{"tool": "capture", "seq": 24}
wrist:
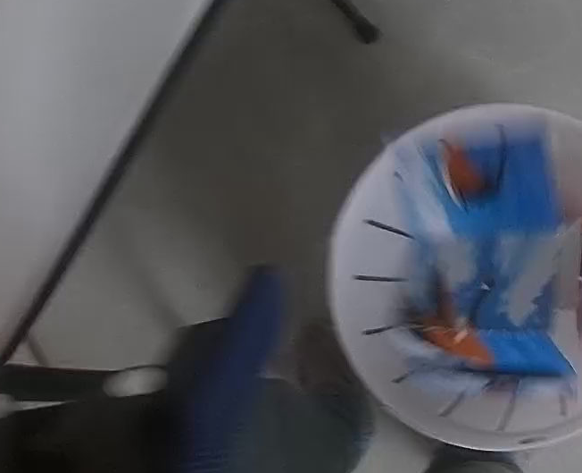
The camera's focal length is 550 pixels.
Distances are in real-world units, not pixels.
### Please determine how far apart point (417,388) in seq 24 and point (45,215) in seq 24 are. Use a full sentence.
Point (417,388) in seq 24 and point (45,215) in seq 24 are 302 millimeters apart.

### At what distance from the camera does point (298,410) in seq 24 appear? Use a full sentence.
By my estimate, point (298,410) in seq 24 is 785 millimeters from the camera.

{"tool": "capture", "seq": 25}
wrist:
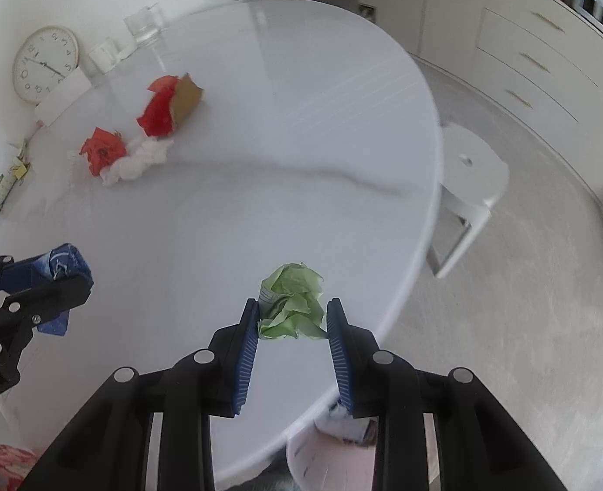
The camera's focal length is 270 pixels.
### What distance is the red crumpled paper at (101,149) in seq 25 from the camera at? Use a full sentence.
The distance between the camera and the red crumpled paper at (101,149) in seq 25 comes out to 280 millimeters.

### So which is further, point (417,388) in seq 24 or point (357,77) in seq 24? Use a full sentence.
Of point (417,388) in seq 24 and point (357,77) in seq 24, the more remote from the camera is point (357,77) in seq 24.

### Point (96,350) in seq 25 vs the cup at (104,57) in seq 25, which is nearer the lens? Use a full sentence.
Between point (96,350) in seq 25 and the cup at (104,57) in seq 25, the one more in the foreground is point (96,350) in seq 25.

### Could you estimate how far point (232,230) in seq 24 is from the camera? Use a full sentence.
Looking through the camera, point (232,230) in seq 24 is about 1144 millimeters away.

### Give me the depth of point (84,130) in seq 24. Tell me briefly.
The scene depth at point (84,130) in seq 24 is 257 millimeters.

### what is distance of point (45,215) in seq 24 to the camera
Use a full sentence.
The z-distance from the camera to point (45,215) in seq 24 is 268 millimeters.

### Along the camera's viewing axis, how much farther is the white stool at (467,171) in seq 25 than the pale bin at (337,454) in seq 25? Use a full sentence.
The distance from the camera to the white stool at (467,171) in seq 25 minus the distance to the pale bin at (337,454) in seq 25 comes out to 147 millimeters.

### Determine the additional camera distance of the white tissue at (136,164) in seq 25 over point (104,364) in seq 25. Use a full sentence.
The distance from the camera to the white tissue at (136,164) in seq 25 minus the distance to point (104,364) in seq 25 comes out to 73 millimeters.

